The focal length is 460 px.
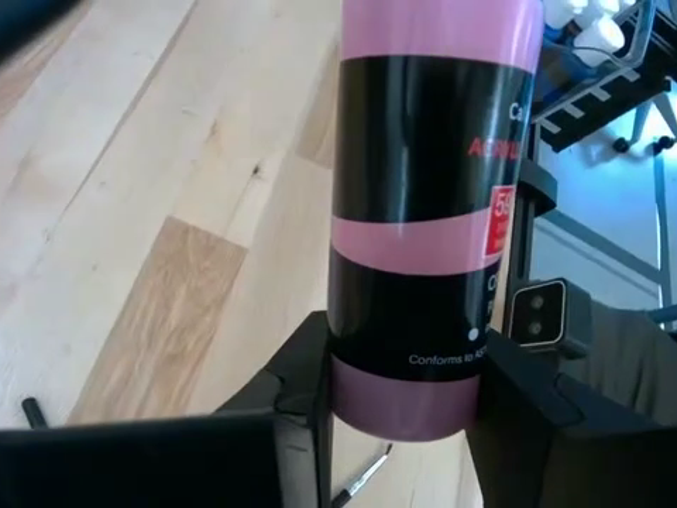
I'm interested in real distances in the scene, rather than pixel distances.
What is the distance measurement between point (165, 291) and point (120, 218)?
0.147 feet

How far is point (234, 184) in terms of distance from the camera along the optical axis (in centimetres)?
27.3

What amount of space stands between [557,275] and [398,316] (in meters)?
1.670

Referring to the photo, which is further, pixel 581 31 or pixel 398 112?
pixel 581 31

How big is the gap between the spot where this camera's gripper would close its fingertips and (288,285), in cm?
16.4

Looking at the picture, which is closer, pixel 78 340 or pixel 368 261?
pixel 368 261

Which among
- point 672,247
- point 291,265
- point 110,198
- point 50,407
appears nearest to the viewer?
point 50,407

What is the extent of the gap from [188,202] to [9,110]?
0.311 ft

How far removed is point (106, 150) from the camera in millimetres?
250

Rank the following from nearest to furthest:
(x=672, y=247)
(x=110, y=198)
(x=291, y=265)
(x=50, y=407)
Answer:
1. (x=50, y=407)
2. (x=110, y=198)
3. (x=291, y=265)
4. (x=672, y=247)

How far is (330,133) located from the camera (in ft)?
1.027

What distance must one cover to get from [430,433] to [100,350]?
189 millimetres

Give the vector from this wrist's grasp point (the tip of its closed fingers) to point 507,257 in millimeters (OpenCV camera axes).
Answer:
(113, -17, 234)

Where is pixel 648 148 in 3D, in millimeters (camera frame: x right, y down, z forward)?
(1471, -500, 2074)

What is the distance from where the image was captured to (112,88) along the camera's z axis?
262 millimetres

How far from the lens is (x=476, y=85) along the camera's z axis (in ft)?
0.214

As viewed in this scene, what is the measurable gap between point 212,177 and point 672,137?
2565 mm

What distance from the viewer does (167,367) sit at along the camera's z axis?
22.8 centimetres

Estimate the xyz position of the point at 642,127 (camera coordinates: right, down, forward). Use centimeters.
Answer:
(135.1, -56.2, 194.3)

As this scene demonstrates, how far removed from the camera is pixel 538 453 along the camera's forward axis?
60 mm

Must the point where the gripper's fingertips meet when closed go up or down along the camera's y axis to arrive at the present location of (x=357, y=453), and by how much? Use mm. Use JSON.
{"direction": "down", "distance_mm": 89}

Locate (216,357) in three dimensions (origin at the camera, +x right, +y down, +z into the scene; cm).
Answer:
(-6.2, 5.3, 23.8)

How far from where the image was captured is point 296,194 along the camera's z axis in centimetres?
28.8

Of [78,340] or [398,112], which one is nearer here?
[398,112]

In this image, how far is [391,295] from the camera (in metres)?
0.074

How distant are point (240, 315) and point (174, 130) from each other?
11.4cm

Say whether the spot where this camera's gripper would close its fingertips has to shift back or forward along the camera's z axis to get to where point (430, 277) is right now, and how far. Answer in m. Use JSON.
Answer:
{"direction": "back", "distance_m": 0.037}
